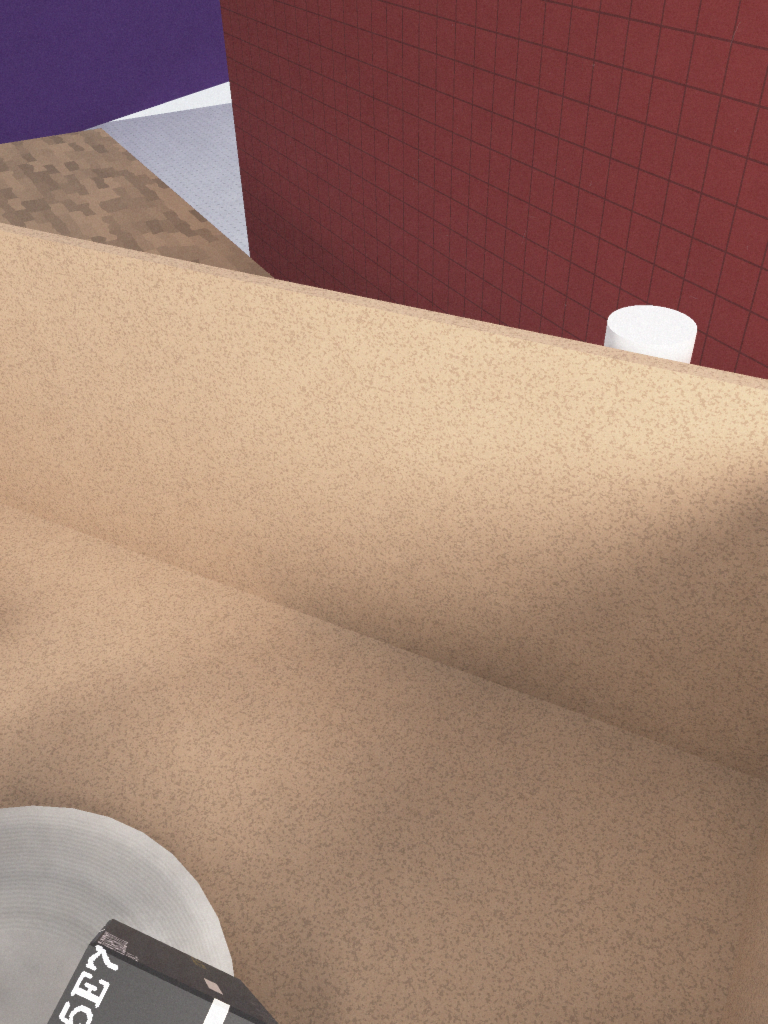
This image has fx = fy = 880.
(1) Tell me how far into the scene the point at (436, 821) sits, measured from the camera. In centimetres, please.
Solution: Approximately 33.7 cm
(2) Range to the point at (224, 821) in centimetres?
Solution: Approximately 33.8 cm
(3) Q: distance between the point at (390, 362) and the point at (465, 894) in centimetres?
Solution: Approximately 19.1 cm
